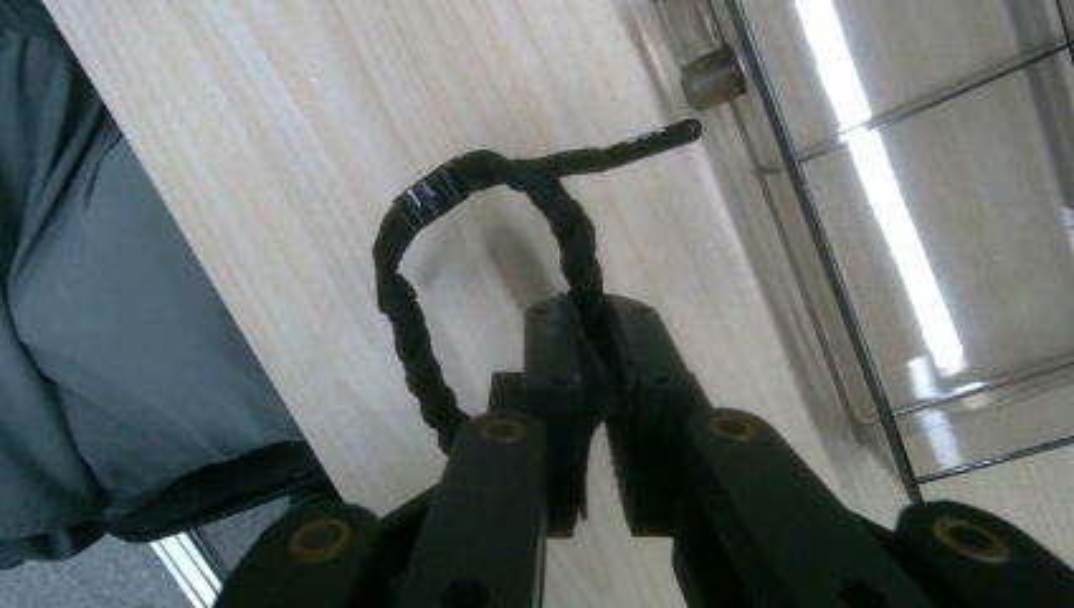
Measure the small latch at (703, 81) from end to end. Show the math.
Physical size ≈ 1.2 cm
Opposite edges: (682, 90), (740, 66)
Apparent size = √((740 − 682)² + (90 − 66)²) = 63 px
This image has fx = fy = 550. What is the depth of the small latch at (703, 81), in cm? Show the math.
Distance from the camera = focal length × physical size ÷ apparent size = 550 × 1.2 ÷ 63 = 10.5 cm
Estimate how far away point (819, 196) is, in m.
0.127
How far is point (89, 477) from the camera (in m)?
0.222
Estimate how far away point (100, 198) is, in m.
0.178
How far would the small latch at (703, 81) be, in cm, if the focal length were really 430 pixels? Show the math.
Distance from the camera = focal length × physical size ÷ apparent size = 430 × 1.2 ÷ 63 = 8.2 cm
